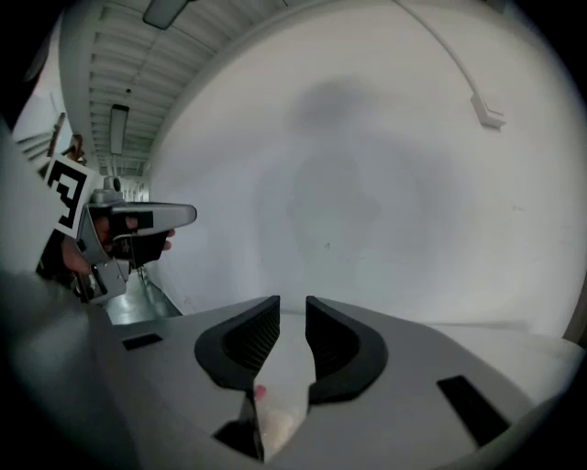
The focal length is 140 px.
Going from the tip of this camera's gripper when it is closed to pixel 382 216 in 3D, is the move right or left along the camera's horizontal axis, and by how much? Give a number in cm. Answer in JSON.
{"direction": "right", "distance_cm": 22.0}

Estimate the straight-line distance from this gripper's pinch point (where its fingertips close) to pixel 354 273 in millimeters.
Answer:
303

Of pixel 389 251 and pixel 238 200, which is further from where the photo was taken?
pixel 238 200

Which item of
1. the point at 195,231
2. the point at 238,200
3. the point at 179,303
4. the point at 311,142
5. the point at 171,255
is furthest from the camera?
the point at 179,303

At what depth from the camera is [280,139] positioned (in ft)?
1.327

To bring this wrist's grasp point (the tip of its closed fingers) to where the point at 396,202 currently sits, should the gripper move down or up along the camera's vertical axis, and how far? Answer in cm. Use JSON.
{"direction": "up", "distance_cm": 12.2}

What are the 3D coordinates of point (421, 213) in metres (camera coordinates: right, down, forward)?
(0.299, -0.043, 0.258)

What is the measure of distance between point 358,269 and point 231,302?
638 mm

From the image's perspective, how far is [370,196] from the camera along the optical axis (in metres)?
0.311

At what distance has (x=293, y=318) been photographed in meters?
0.408

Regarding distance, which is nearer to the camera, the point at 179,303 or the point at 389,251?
the point at 389,251

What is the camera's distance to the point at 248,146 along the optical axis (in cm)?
47.0

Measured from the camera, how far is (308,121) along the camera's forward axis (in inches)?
13.91

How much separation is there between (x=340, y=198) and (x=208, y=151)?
70.2 centimetres

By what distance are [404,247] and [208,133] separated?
3.223ft

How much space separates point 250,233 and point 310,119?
43.2cm

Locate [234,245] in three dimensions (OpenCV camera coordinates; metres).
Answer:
(-0.256, 0.060, 0.568)

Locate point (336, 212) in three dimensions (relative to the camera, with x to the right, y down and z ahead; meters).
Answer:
(0.111, -0.050, 0.356)

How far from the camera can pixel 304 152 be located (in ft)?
1.228

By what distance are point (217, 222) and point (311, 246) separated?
465mm

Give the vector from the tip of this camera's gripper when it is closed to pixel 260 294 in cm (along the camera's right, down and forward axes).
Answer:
(-12.8, 20.2, 42.4)

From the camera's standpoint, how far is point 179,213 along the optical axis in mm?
137

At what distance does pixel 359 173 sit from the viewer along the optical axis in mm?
316

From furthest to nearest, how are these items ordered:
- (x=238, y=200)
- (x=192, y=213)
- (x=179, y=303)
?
1. (x=179, y=303)
2. (x=238, y=200)
3. (x=192, y=213)

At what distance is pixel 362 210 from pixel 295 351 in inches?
15.28

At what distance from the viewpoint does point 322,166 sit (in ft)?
1.170

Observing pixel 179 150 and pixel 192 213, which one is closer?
pixel 192 213
